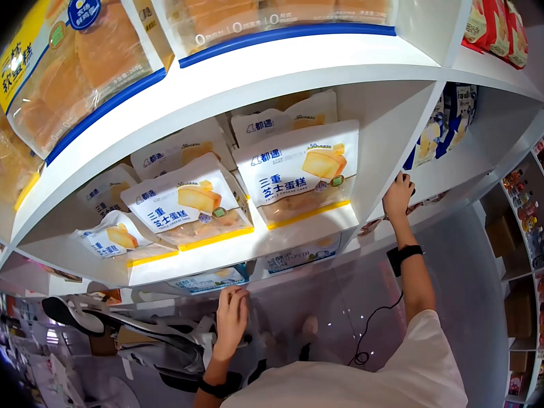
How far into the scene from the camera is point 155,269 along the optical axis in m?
0.511

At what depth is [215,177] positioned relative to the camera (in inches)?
13.84

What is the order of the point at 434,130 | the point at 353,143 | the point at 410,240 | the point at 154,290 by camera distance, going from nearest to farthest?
the point at 353,143 → the point at 410,240 → the point at 434,130 → the point at 154,290

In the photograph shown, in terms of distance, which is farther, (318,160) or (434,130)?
(434,130)

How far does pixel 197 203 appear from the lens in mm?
394

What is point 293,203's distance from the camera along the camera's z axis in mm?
455

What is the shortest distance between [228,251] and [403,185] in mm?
471

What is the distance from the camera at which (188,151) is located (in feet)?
1.362

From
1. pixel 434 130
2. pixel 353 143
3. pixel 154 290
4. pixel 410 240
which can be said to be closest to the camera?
pixel 353 143

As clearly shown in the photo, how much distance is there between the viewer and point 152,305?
51.90 inches

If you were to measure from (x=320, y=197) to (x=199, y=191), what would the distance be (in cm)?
25.6

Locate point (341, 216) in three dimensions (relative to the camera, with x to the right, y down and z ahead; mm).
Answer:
(170, 30, 494)

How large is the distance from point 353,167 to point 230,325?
1.302 ft

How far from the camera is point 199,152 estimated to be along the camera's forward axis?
41.9 centimetres

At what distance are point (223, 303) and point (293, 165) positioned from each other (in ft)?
0.977

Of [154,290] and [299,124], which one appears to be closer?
[299,124]

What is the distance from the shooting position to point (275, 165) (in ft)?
1.177

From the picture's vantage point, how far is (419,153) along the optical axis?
457 mm

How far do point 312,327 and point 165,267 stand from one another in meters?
1.063

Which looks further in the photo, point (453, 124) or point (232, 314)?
point (453, 124)

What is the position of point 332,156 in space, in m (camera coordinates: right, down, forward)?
(0.108, -0.086, 0.361)

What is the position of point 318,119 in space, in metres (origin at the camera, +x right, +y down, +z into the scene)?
(0.093, -0.172, 0.395)

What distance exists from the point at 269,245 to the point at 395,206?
31.9 cm
